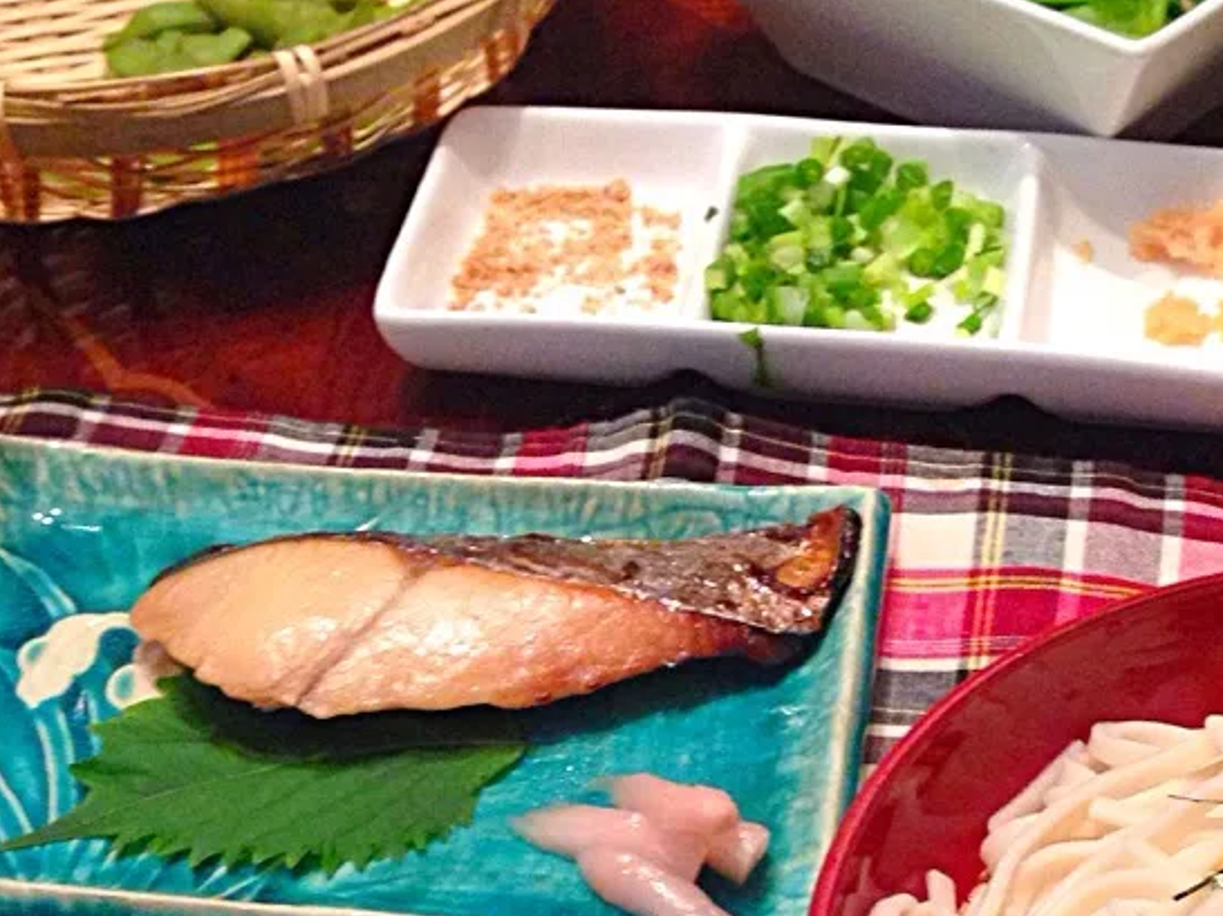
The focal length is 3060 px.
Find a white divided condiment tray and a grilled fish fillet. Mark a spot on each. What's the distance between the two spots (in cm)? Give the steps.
White divided condiment tray: pixel (932, 361), depth ≈ 63.1 cm
Grilled fish fillet: pixel (487, 614), depth ≈ 58.6 cm
Gap across the image ≈ 10.5 cm
Depth gap = 63.1 - 58.6 = 4.5 cm
Straight-line distance = sqrt(gap across the image^2 + depth gap^2) = sqrt(10.5^2 + 4.5^2) = 11.4 cm
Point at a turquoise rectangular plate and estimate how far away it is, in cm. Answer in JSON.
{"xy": [422, 905], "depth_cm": 55.0}
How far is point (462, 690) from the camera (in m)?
0.58
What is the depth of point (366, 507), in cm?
62.9
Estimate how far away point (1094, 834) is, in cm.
51.3
